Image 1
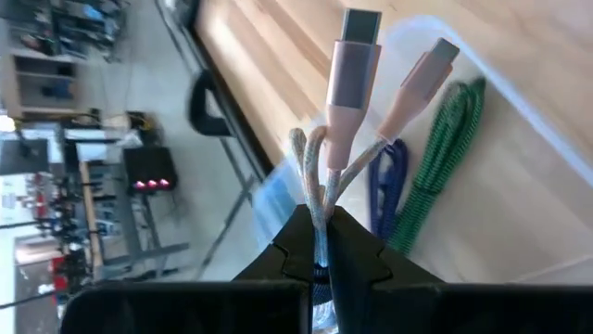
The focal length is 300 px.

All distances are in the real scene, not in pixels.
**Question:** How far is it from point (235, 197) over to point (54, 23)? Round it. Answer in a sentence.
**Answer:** Point (54, 23) lies at a distance from point (235, 197) of about 4.6 m.

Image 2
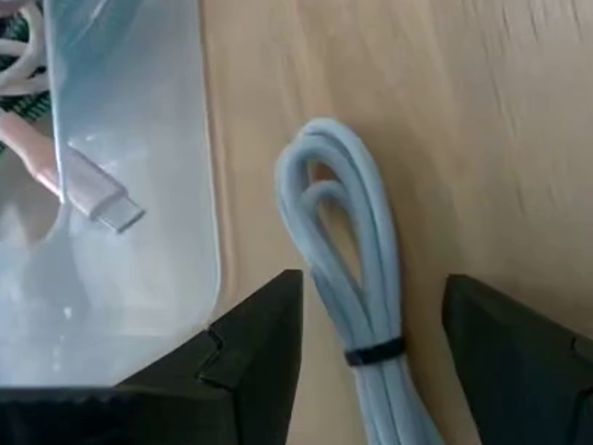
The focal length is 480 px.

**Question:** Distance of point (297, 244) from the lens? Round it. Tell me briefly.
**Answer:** The distance from the camera to point (297, 244) is 0.1 m.

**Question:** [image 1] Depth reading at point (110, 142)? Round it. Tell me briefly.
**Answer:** The camera is separated from point (110, 142) by 3.8 m.

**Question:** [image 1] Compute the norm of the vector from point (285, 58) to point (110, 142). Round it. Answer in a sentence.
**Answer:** Measured point to point, point (285, 58) and point (110, 142) are 4.2 m apart.

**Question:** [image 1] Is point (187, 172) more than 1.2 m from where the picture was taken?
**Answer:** yes

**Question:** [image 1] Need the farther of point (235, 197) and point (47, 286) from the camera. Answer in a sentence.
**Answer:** Of point (235, 197) and point (47, 286), the one with the larger depth is point (47, 286).

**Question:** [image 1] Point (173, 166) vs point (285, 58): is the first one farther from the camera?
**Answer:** yes

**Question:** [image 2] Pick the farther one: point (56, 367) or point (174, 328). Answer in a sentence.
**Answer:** Comparing point (56, 367) with point (174, 328), the object at greater depth is point (56, 367).

